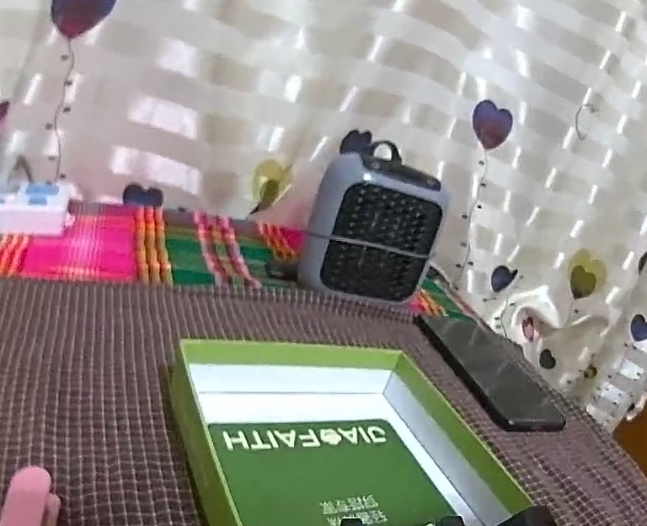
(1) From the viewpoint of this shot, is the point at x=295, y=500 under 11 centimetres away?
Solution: no
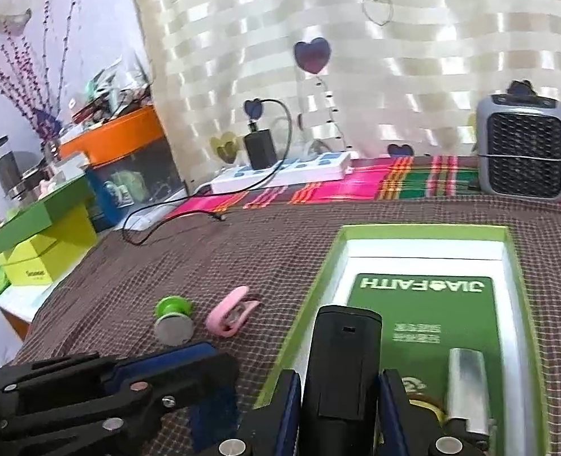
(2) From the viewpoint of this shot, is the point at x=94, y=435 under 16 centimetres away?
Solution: yes
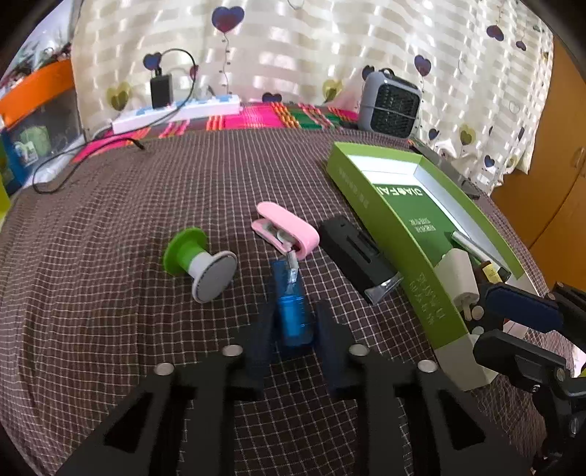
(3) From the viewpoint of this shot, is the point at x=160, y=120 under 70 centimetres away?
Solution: yes
